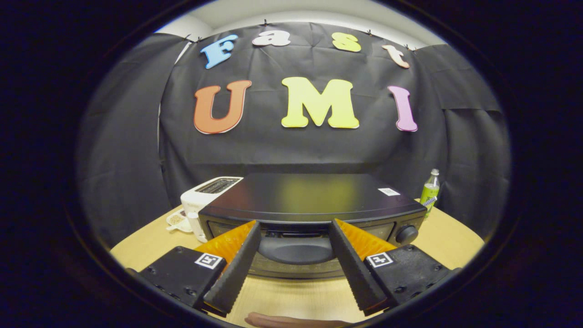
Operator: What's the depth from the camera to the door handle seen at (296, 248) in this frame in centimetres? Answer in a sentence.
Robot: The depth is 12.4 cm.
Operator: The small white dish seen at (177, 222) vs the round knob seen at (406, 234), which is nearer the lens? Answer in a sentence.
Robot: That's the round knob.
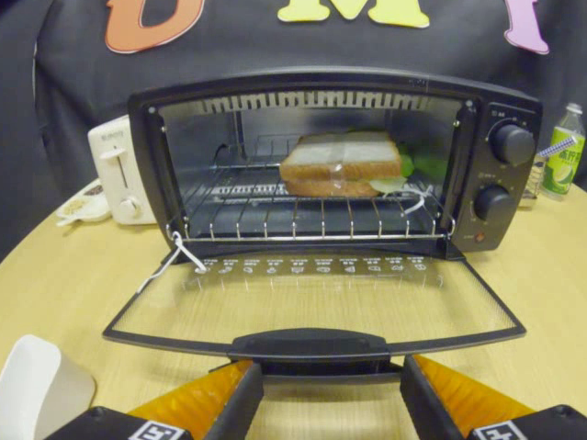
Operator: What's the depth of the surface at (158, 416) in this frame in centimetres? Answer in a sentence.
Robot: The depth is 7.7 cm.
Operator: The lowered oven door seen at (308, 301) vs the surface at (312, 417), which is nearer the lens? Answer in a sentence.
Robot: That's the surface at (312, 417).
